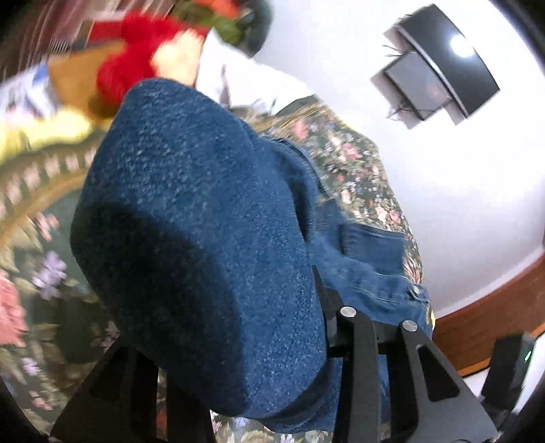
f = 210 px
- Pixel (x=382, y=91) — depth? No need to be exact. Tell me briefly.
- The range from the camera to pixel (x=382, y=91) is 1006 mm.
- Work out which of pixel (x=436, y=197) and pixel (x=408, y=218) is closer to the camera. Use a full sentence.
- Of pixel (x=436, y=197) and pixel (x=408, y=218), the camera is closer to pixel (x=436, y=197).
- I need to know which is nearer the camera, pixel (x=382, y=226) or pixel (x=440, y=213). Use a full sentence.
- In this photo, of pixel (x=382, y=226) and pixel (x=440, y=213), the one closer to the camera is pixel (x=382, y=226).
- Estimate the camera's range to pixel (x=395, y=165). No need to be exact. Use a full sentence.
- From where the picture was taken, pixel (x=395, y=165) is about 1215 mm away.
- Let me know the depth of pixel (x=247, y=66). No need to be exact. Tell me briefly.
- The depth of pixel (x=247, y=66) is 405 mm.
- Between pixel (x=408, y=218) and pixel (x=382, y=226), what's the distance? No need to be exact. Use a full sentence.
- The segment joining pixel (x=408, y=218) and pixel (x=382, y=226) has a length of 1063 mm.
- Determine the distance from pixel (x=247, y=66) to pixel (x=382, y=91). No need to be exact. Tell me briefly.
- The straight-line distance between pixel (x=247, y=66) and pixel (x=382, y=91) is 1058 mm.
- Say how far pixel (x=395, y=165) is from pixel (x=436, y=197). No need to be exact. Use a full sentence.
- In the real scene, pixel (x=395, y=165) and pixel (x=436, y=197) are separated by 404 mm, point to point.
